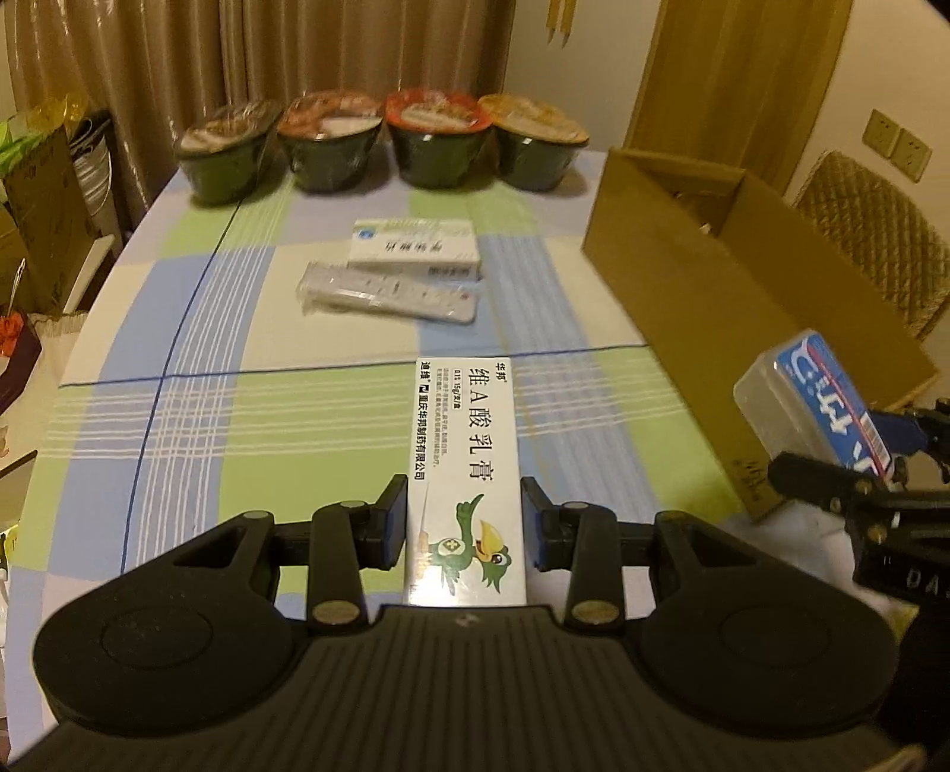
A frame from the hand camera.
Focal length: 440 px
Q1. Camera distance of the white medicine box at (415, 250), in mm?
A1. about 397 millimeters

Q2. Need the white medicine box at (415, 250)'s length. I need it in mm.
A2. about 121 millimeters

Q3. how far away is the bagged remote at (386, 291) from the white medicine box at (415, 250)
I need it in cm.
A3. about 5.7 centimeters

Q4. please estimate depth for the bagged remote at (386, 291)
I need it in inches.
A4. about 14.5 inches

